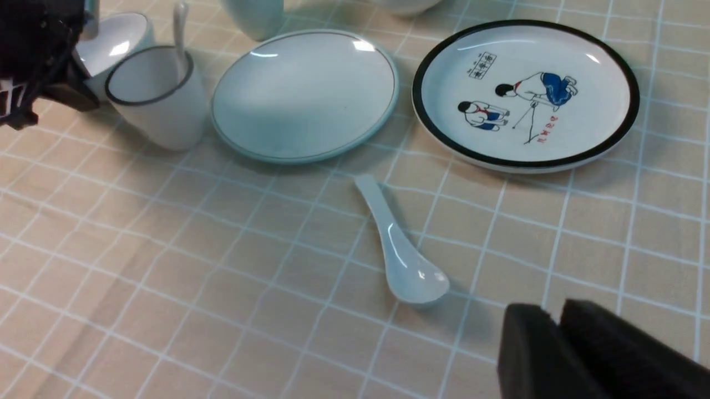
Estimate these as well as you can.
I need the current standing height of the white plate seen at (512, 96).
2.3 cm
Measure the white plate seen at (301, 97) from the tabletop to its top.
1.8 cm
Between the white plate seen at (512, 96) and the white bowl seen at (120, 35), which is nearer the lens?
the white plate
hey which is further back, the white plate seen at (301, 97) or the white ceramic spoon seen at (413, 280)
the white plate
